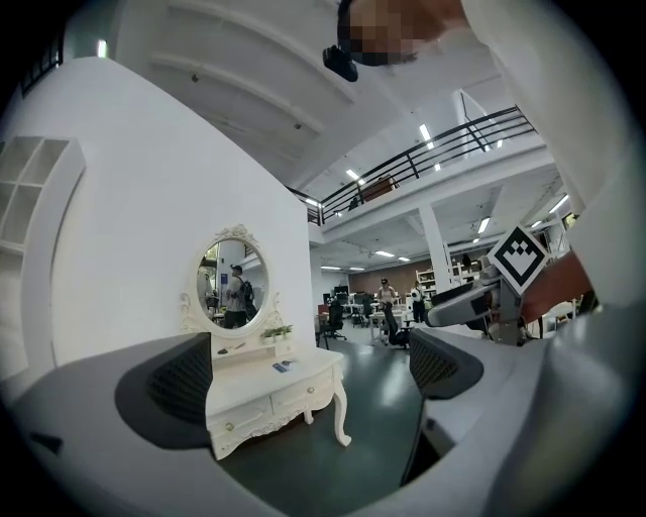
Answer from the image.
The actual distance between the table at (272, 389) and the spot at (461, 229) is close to 526 cm.
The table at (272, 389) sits 50 cm from the camera.
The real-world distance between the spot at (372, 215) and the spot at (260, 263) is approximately 259 cm.
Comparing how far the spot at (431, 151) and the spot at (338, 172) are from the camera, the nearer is the spot at (431, 151).
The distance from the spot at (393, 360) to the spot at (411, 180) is 350 cm.
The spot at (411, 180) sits 276 cm from the camera.
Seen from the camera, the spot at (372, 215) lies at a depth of 296 cm.
